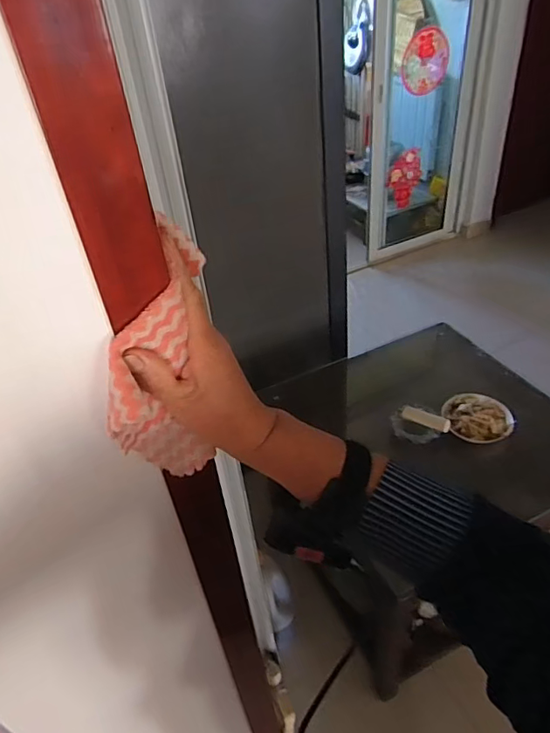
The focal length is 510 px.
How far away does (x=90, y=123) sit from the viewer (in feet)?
0.888

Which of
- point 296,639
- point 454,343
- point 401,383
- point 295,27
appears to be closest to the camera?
point 295,27

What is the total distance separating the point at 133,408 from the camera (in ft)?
1.082

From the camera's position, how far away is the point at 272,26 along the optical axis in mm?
1267

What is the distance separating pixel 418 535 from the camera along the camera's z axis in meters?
0.387

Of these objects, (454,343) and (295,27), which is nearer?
(295,27)

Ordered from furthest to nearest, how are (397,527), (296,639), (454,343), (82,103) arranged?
1. (454,343)
2. (296,639)
3. (397,527)
4. (82,103)

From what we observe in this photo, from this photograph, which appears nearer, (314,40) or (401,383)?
(314,40)

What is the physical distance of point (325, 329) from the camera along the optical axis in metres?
1.780

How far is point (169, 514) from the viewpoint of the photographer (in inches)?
18.10

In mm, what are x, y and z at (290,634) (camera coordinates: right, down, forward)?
(42, 744, 1417)

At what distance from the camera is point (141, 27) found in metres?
0.454

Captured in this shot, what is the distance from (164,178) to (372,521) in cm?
40.0

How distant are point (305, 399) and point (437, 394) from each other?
50.9cm

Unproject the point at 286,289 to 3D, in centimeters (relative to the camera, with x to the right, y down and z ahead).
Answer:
(4.0, -26.0, 172.2)

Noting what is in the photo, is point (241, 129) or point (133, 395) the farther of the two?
point (241, 129)

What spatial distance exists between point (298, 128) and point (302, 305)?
56.2 centimetres

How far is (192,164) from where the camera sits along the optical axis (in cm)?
142.6

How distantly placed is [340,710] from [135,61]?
156.2cm

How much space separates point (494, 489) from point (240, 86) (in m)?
1.230

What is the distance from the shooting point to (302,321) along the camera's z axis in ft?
5.829

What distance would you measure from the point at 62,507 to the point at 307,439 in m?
0.202

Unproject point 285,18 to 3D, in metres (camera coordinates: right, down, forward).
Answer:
(0.027, -0.849, 1.247)
